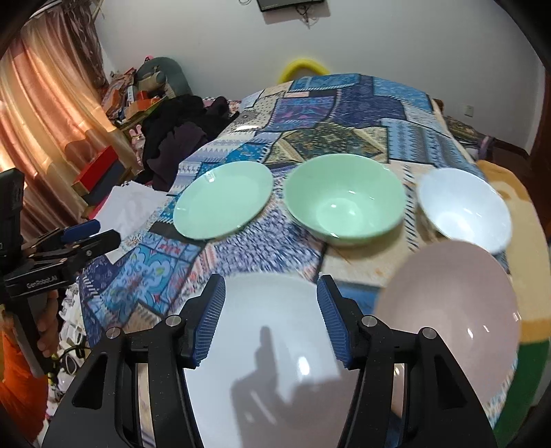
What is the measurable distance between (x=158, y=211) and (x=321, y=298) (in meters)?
0.555

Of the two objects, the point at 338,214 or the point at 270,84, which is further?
the point at 270,84

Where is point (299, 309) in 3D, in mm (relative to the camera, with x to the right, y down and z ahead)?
(26, 71, 177)

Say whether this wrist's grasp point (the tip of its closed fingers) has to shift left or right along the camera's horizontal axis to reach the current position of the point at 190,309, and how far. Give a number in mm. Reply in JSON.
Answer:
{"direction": "left", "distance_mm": 35}

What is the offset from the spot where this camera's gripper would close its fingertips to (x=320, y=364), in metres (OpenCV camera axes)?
(0.041, 0.076, 0.018)

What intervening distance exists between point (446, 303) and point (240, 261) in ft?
0.762

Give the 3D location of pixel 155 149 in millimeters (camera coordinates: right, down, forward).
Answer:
(-401, -280, 635)

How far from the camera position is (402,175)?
0.845 feet

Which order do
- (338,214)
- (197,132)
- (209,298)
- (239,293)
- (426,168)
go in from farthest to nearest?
(197,132), (426,168), (338,214), (239,293), (209,298)

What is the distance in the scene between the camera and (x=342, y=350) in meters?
0.068

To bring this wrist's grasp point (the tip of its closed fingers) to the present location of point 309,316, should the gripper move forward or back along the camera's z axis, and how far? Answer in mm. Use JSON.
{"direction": "forward", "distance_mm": 42}

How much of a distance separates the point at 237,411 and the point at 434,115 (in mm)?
762

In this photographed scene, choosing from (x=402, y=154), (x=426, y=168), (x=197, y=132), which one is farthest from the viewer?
(x=197, y=132)

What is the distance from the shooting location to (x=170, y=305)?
0.247 metres

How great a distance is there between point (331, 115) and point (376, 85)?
0.225 metres

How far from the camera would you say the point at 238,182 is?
37.9 cm

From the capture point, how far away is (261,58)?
43.52 inches

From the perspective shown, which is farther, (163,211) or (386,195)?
(163,211)

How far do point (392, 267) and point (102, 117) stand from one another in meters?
1.961

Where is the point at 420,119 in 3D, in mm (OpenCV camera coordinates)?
(377, -273, 378)

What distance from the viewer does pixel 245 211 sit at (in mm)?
322

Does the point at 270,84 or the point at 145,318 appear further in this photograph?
the point at 270,84

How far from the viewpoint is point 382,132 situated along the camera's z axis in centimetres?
38.7

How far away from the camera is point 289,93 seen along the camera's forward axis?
63.6 centimetres

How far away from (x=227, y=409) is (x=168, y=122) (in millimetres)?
814

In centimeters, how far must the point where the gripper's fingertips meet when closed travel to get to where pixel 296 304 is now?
6.3

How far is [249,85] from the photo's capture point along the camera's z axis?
1306 mm
